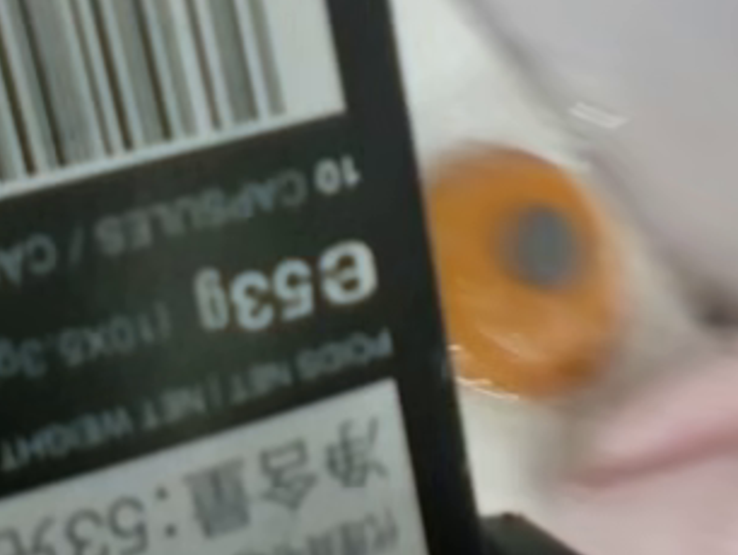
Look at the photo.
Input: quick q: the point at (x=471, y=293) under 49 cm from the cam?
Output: yes
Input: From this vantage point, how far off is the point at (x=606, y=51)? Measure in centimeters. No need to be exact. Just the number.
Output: 44
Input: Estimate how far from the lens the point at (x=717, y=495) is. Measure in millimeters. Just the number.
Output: 384
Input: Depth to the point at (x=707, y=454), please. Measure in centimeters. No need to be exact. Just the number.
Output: 39
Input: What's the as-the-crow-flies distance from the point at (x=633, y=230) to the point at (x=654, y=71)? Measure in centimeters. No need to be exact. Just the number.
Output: 5
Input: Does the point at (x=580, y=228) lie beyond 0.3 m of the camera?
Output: yes
